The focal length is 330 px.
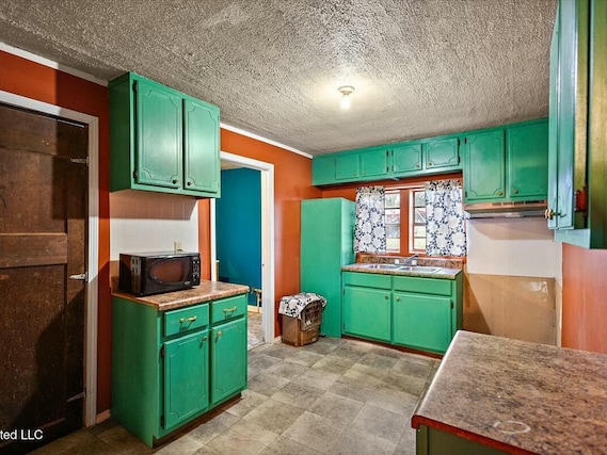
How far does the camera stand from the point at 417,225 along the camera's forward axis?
4126mm

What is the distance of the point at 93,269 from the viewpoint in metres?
2.16

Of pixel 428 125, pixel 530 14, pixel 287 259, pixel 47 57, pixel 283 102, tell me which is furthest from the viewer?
pixel 287 259

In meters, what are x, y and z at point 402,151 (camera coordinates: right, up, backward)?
(1.15, 0.88, -3.83)

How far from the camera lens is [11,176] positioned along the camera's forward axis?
1.82m

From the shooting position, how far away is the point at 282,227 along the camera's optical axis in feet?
12.9

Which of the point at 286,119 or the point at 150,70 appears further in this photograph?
the point at 286,119

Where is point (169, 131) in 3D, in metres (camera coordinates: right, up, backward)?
(-0.96, 0.69, -2.29)

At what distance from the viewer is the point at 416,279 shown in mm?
3494

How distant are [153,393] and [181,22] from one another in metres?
2.09

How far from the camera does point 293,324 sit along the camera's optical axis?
12.1ft

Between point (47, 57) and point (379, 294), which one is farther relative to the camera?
point (379, 294)

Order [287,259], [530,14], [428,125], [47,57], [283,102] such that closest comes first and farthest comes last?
[530,14], [47,57], [283,102], [428,125], [287,259]

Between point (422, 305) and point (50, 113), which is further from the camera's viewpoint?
point (422, 305)

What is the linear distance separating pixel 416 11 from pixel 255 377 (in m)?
2.89

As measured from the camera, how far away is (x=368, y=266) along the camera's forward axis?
402 cm

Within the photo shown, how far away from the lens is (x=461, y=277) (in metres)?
3.67

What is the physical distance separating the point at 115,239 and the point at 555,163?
2.51 m

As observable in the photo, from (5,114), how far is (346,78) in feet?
6.78

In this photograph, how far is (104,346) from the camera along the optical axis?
7.34ft

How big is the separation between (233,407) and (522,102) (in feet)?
10.9

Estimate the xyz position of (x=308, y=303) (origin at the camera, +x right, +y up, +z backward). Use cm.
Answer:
(6, -86, -369)

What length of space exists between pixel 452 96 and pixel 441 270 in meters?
1.87
